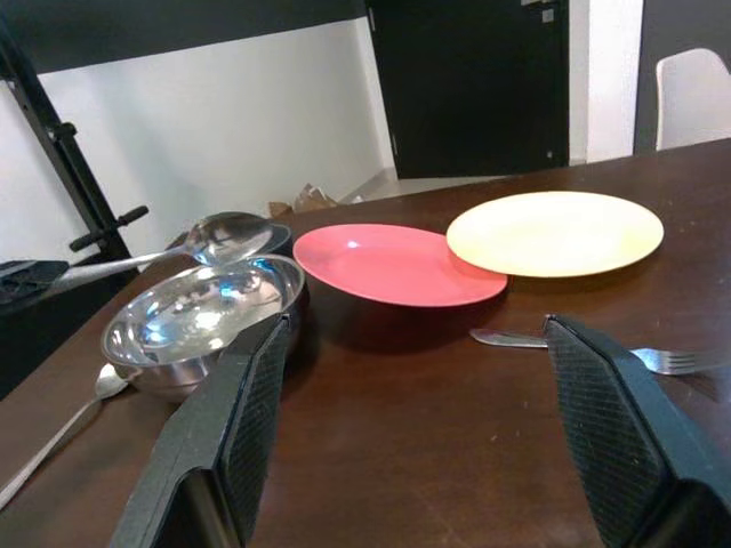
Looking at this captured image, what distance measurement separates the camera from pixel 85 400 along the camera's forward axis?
0.405 meters

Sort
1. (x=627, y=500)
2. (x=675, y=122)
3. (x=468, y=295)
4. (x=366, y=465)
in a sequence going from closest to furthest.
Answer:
(x=627, y=500) < (x=366, y=465) < (x=468, y=295) < (x=675, y=122)

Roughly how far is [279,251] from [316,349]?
0.406ft

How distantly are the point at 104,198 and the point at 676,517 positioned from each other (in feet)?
3.910

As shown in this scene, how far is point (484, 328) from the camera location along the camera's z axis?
1.237 ft

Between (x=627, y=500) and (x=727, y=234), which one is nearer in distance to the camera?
(x=627, y=500)

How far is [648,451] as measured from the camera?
6.8 centimetres

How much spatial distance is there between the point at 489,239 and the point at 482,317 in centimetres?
13.5

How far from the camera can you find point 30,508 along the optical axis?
316mm

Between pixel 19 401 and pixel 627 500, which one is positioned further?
pixel 19 401

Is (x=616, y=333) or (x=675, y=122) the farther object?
(x=675, y=122)

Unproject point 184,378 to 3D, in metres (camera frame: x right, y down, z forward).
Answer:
(-0.126, 0.076, 0.318)

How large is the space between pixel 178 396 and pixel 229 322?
7.8cm

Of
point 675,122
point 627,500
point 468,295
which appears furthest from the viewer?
point 675,122

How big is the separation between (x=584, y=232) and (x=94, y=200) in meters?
1.000

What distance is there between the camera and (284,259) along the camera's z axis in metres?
0.417

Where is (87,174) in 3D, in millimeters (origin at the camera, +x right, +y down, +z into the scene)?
(-612, -207, 1003)

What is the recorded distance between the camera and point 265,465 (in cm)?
8.5

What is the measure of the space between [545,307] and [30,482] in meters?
0.419

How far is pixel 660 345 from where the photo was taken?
0.318m

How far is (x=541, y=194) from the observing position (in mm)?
558

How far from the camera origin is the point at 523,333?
36.0 cm

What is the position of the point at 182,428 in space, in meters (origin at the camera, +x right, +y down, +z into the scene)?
(-0.029, 0.025, 0.071)
